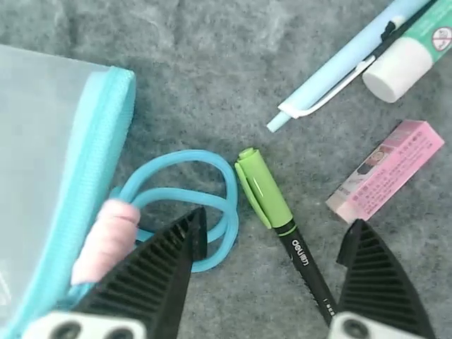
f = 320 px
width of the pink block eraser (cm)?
2.0 cm
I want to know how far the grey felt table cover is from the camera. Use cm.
14.6 cm
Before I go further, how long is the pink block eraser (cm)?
5.7 cm
